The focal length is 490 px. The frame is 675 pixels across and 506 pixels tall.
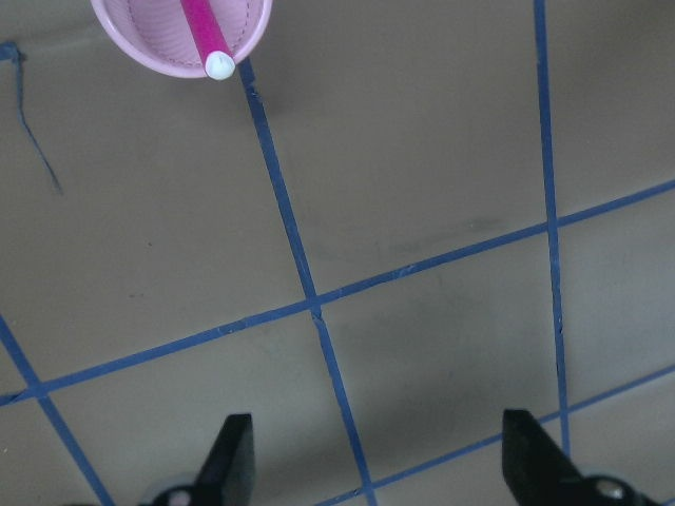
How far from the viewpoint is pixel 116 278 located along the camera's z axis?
389 millimetres

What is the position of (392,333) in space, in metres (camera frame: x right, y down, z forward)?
(0.051, 0.077, 0.469)

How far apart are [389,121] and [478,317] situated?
216 mm

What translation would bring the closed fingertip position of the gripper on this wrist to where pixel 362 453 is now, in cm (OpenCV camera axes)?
(1.2, 15.2, 35.3)

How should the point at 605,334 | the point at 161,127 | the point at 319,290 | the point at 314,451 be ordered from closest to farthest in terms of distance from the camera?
the point at 161,127, the point at 319,290, the point at 314,451, the point at 605,334

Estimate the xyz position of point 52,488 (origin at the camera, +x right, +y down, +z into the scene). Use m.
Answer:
(-0.260, 0.214, 0.441)

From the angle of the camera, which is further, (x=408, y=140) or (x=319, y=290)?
(x=319, y=290)

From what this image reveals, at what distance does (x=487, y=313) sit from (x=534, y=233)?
9.0 cm

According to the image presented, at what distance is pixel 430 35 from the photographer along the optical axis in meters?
0.379

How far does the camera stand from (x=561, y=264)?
0.488 meters

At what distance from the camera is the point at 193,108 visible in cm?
35.8

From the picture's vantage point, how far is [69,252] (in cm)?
37.3

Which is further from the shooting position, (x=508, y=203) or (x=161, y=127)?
(x=508, y=203)

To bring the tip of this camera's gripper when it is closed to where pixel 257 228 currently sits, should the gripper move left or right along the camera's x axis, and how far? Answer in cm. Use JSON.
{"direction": "left", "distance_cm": 7.9}

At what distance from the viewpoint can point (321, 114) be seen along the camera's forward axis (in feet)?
1.250

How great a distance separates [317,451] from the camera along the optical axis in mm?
498

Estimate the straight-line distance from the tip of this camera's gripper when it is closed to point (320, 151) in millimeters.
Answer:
271

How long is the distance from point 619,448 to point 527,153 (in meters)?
0.418

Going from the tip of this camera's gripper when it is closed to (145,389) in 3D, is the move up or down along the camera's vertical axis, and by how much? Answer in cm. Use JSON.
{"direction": "down", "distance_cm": 6.2}

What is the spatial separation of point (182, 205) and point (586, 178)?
36.3cm

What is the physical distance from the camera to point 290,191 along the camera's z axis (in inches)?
15.63

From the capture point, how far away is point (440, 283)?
461 millimetres

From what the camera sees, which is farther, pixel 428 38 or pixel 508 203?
pixel 508 203

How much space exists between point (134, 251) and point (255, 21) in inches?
8.16

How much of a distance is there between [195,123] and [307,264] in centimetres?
14.4

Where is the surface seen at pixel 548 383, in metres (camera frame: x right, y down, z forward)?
(0.231, 0.144, 0.541)

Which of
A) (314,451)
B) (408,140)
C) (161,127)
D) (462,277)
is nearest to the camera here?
(161,127)
